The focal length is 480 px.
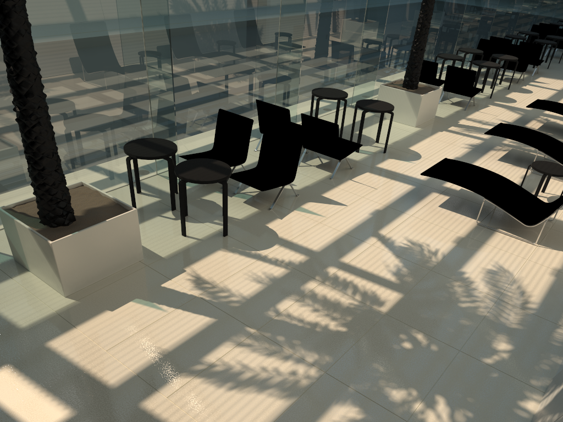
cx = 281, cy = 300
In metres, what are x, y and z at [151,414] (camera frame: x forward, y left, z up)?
(3.83, 1.04, -0.91)

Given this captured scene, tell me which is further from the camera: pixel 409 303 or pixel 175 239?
pixel 175 239

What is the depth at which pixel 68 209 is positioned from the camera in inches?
189

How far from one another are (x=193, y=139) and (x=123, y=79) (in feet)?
5.19

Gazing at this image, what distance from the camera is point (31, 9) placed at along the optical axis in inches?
200

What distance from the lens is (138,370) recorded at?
13.8ft

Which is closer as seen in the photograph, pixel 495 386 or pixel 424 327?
pixel 495 386

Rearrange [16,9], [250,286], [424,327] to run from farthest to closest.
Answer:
1. [250,286]
2. [424,327]
3. [16,9]

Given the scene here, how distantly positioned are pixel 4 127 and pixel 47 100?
0.60 metres

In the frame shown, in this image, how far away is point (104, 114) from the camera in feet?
20.6

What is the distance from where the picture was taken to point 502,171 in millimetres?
8474

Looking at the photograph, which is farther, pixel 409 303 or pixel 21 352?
pixel 409 303

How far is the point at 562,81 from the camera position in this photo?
14762 mm

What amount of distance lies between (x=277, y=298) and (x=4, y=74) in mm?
3793

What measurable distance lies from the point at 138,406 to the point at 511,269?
15.3 feet

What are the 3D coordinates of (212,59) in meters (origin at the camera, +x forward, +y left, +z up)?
(7.28, 1.05, 3.66)

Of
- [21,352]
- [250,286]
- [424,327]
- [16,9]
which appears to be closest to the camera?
[16,9]

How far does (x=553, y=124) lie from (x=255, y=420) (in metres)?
10.8

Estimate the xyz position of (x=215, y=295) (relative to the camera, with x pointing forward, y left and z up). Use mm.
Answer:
(5107, 706, 51)

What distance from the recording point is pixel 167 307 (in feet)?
16.1

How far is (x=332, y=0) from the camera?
892 centimetres

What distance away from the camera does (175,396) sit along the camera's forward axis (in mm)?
3984

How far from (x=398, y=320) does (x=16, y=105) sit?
160 inches
